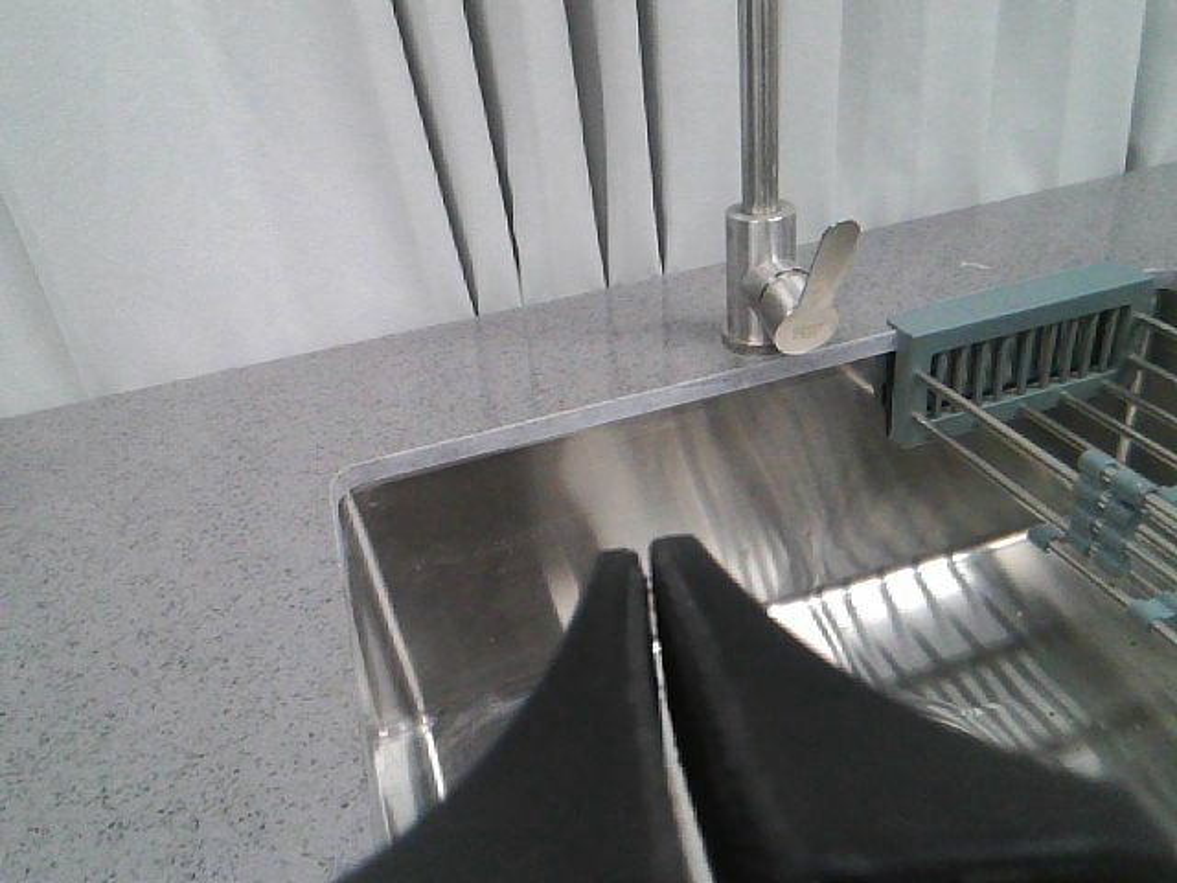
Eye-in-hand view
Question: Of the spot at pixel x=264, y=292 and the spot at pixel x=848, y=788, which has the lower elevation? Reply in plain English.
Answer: The spot at pixel x=264, y=292 is lower.

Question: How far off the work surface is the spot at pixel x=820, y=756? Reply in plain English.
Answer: It's 23.0 cm up.

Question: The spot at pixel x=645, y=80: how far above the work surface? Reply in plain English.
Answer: Its height is 14.9 cm.

